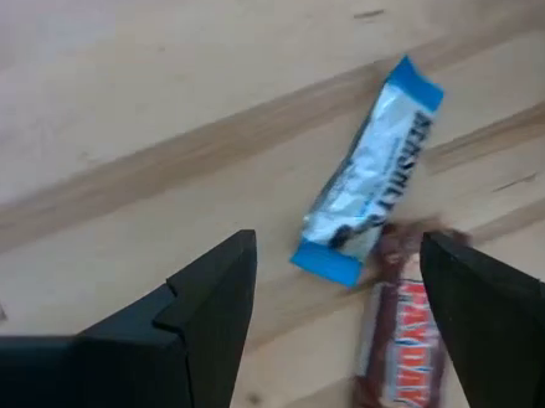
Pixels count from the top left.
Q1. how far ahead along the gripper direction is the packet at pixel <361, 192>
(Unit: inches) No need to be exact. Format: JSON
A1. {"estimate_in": 2}

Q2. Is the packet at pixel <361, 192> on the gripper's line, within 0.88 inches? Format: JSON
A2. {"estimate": true}

